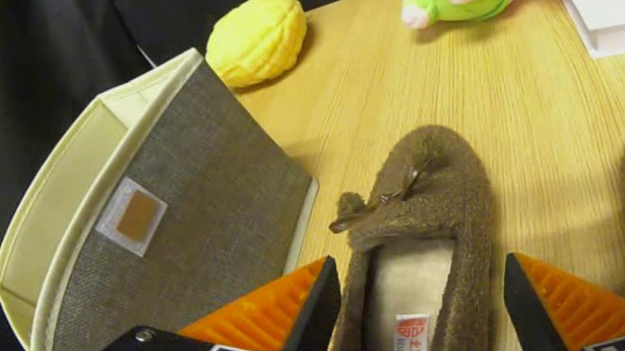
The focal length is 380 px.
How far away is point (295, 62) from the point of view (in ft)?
1.789

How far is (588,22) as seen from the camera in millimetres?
239

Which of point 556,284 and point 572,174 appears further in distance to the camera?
point 572,174

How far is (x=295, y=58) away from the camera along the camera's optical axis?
0.534 metres

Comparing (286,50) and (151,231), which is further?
(286,50)

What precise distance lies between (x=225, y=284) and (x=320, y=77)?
34.2 cm

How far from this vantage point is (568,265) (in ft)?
0.605

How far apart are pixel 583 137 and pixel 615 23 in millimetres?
128

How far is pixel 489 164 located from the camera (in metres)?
0.266

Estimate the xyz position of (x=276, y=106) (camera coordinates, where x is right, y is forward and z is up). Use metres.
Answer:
(-0.050, 0.501, 0.103)

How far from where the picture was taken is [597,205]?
193 millimetres

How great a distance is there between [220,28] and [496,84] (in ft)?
1.296

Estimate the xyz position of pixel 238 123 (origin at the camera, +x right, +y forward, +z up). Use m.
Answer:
(-0.055, 0.272, 0.040)

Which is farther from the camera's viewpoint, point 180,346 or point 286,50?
point 286,50

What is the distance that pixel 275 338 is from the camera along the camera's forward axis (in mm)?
101

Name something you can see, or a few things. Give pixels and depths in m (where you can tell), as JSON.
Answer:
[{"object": "smooth pale wood-grain table", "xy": [547, 102], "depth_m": 0.266}, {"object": "grey woven-cloth storage box", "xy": [175, 230], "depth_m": 0.220}, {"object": "fuzzy brown felt slipper", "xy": [417, 277]}]

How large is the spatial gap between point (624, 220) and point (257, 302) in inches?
8.28

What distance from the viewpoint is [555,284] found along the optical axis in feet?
0.348
